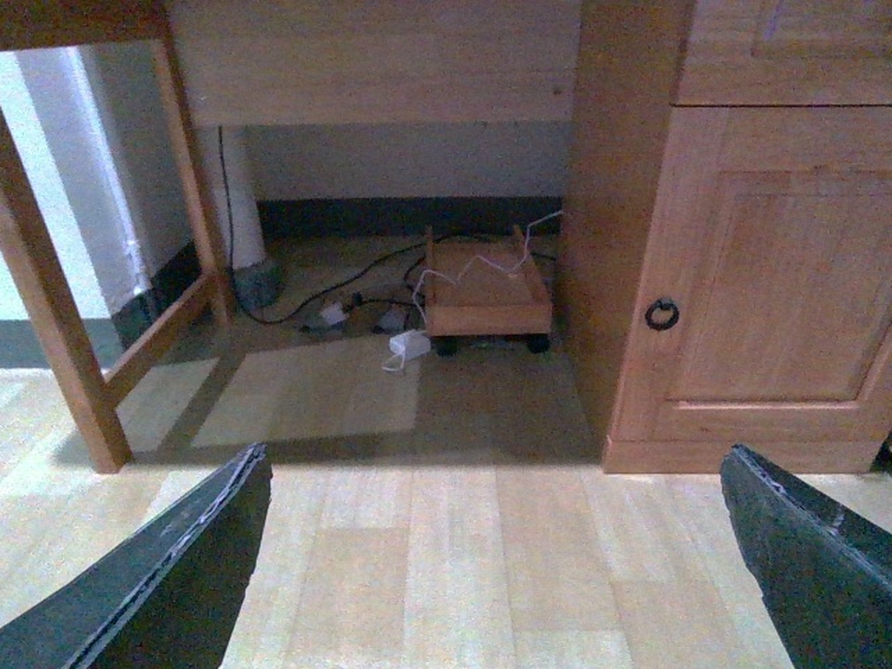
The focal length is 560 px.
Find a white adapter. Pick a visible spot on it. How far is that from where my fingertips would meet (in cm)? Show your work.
Where the fingertips would meet: at (489, 465), depth ≈ 10.0 cm
White adapter: at (410, 344), depth ≈ 113.9 cm
Forward = object depth − fingertip depth = 113.9 − 10.0 = 103.9 cm
Right of the fingertips ≈ -8.1 cm
Down from the fingertips ≈ -1.5 cm
Total distance = √(forward² + right² + down²) = √(103.9² + (-8.1)² + (-1.5)²) = 104.2 cm
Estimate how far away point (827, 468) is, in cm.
83.3
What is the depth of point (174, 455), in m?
0.895
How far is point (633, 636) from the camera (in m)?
0.632
